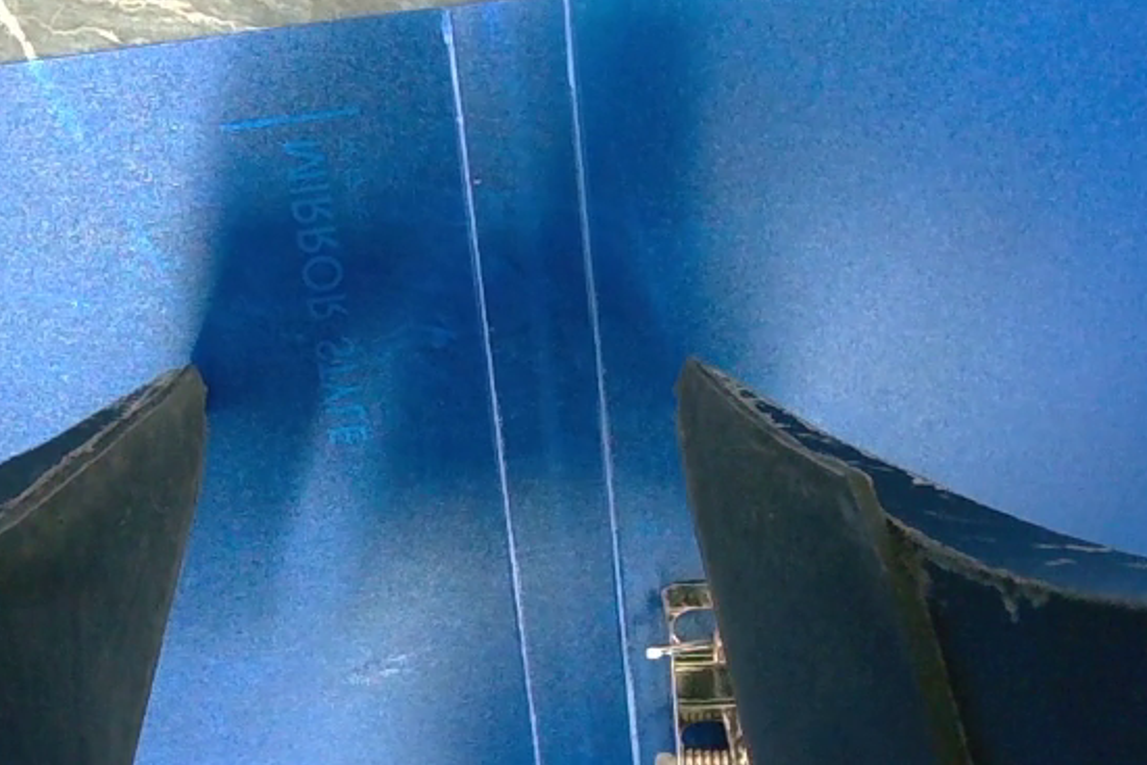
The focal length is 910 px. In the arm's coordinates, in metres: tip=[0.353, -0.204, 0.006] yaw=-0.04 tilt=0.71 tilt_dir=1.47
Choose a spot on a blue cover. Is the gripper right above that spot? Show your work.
Blue cover: at (918, 178)
Where the gripper would land: (438, 390)
Gap right in the picture ≈ 0.079 m
Gap up in the picture ≈ 0.035 m
Picture right, in the arm's axes = (cos(yaw), sin(yaw)) = (cos(-0.04), sin(-0.04)) = (0.999, -0.040)
Picture up, in the arm's axes = (-sin(yaw), cos(yaw)) = (0.040, 0.999)
Move = gap right · picture right + gap up · picture up = 0.079 · (0.999, -0.040) + 0.035 · (0.040, 0.999) = (0.080, 0.032) m
Target = tip + move = (0.353, -0.204) + (0.080, 0.032) = (0.433, -0.172) m
Distance to move = √(0.080² + 0.032²) = 0.086 m
Lined up (within 0.02 m)? 0.086 ≥ 0.02, so no
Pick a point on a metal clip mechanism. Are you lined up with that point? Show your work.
Metal clip mechanism: at (691, 657)
Where the gripper would land: (438, 390)
Gap right in the picture ≈ 0.046 m
Gap up in the picture ≈ -0.050 m
Picture right, in the arm's axes = (cos(yaw), sin(yaw)) = (cos(-0.04), sin(-0.04)) = (0.999, -0.040)
Picture up, in the arm's axes = (-sin(yaw), cos(yaw)) = (0.040, 0.999)
Move = gap right · picture right + gap up · picture up = 0.046 · (0.999, -0.040) + (-0.050) · (0.040, 0.999) = (0.044, -0.052) m
Target = tip + move = (0.353, -0.204) + (0.044, -0.052) = (0.397, -0.256) m
Distance to move = √(0.044² + (-0.052)²) = 0.068 m
Lined up (within 0.02 m)? 0.068 ≥ 0.02, so no
